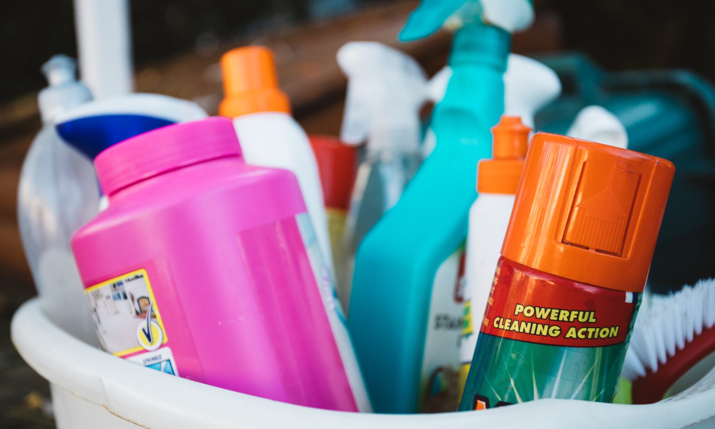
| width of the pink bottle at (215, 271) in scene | 10.9 cm |
